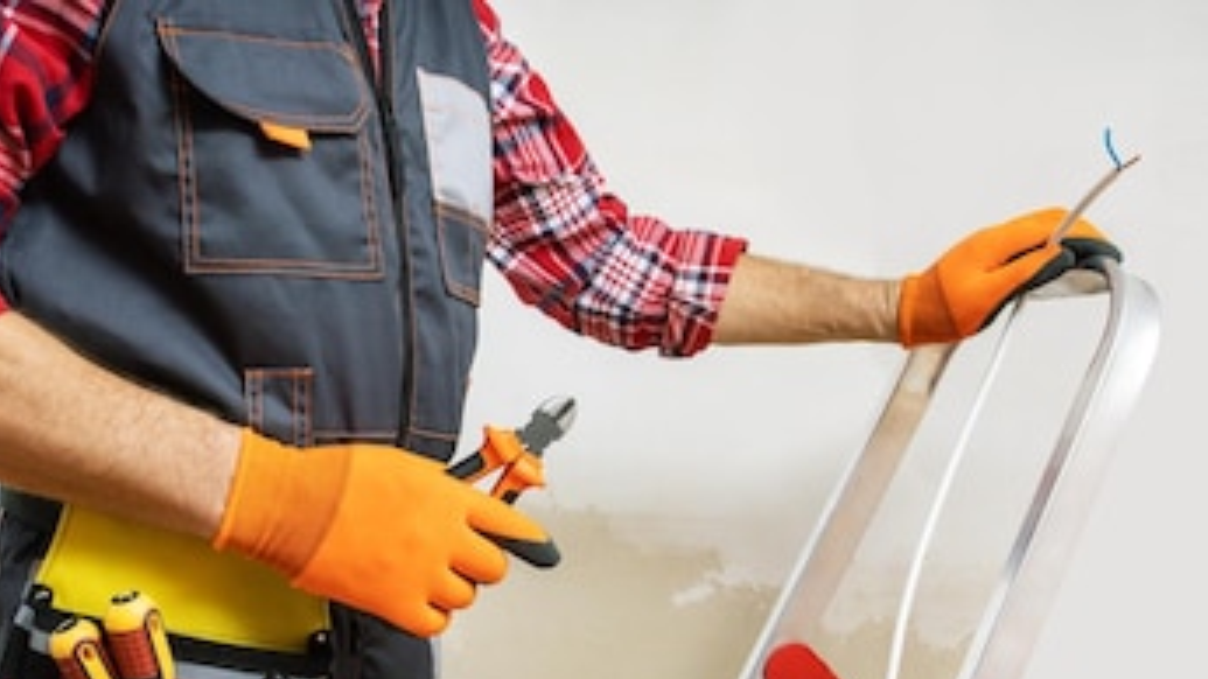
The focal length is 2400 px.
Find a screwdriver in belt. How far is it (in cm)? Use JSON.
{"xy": [141, 659], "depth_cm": 150.7}
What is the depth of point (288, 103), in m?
1.56
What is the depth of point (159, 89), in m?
1.52
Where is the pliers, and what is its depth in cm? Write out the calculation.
Pixel: (519, 467)
Opposite edges: (509, 551), (544, 400)
Apparent size = √((544 - 509)² + (551 - 400)²) = 155 px
Real size ≈ 10.9 cm
Depth = focal length × real size / apparent size = 2400 × 10.9 / 155 = 168.8 cm
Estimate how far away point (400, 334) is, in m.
1.63
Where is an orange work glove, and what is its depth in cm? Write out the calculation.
Pixel: (369, 526)
Opposite edges: (229, 495), (547, 537)
Apparent size = √((547 - 229)² + (537 - 495)²) = 321 px
Real size ≈ 20.4 cm
Depth = focal length × real size / apparent size = 2400 × 20.4 / 321 = 152.5 cm
